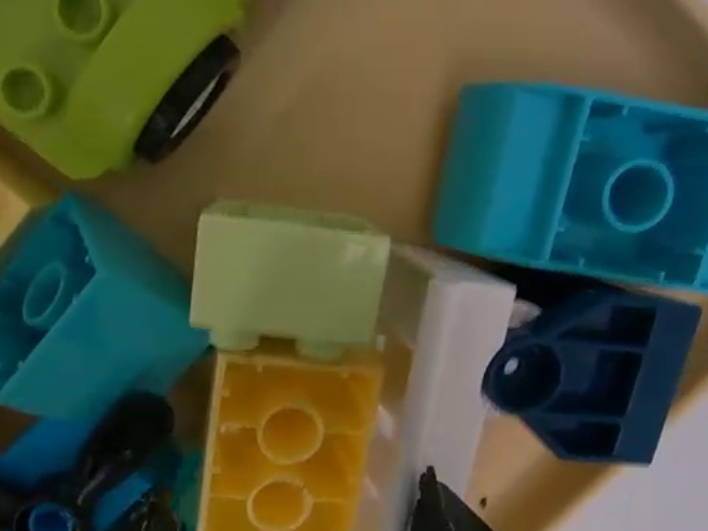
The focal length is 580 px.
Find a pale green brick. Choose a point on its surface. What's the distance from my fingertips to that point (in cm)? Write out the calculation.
Where the fingertips would meet: at (287, 518), depth ≈ 9.5 cm
Pale green brick: at (291, 279), depth ≈ 9.4 cm
Ahead = object depth − fingertip depth = 9.4 − 9.5 = -0.1 cm
Right of the fingertips ≈ 0.1 cm
Down from the fingertips ≈ -3.9 cm
Straight-line distance = √(ahead² + right² + down²) = √((-0.1)² + 0.1² + (-3.9)²) = 3.9 cm
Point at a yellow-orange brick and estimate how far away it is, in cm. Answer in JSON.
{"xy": [282, 503], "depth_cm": 10.8}
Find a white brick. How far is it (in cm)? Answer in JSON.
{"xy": [463, 378], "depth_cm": 9.5}
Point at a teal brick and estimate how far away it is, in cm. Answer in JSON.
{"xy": [595, 185], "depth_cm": 11.1}
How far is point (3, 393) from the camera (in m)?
0.106
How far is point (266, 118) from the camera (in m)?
0.124
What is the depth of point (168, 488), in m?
0.125
